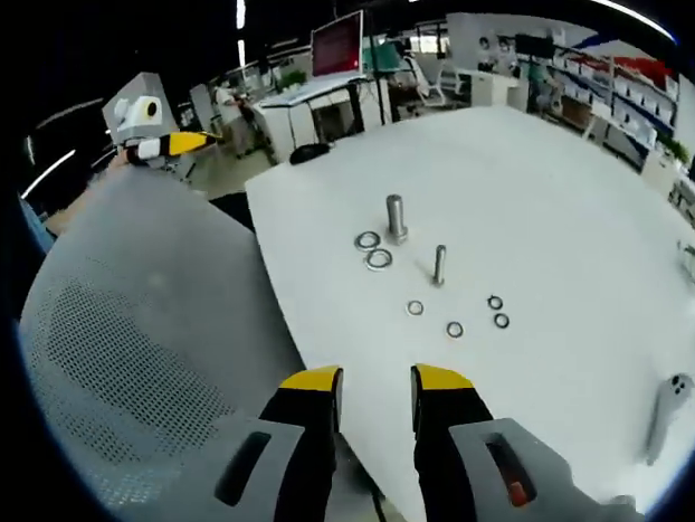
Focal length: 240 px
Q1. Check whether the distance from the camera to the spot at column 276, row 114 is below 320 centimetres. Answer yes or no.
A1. yes

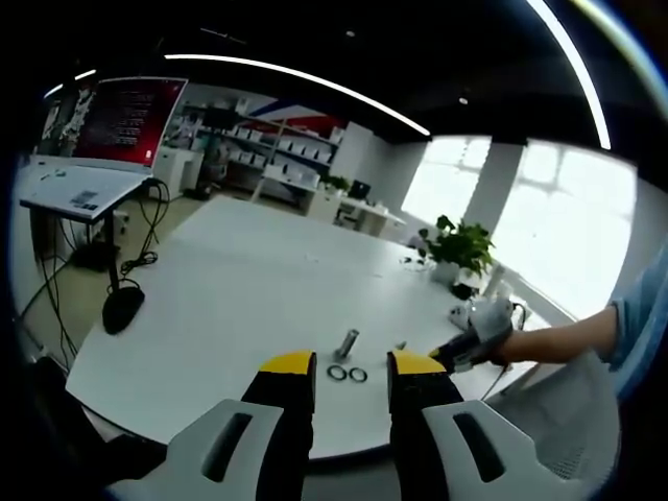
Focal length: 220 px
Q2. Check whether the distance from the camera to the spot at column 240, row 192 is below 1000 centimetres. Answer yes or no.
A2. yes

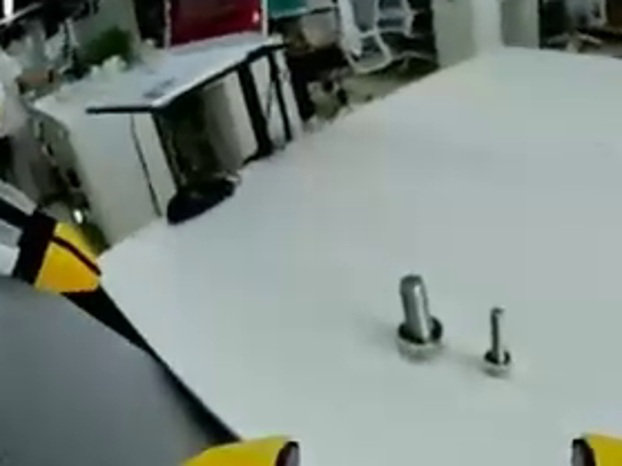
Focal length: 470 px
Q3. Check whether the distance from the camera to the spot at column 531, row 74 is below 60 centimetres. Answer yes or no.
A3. no

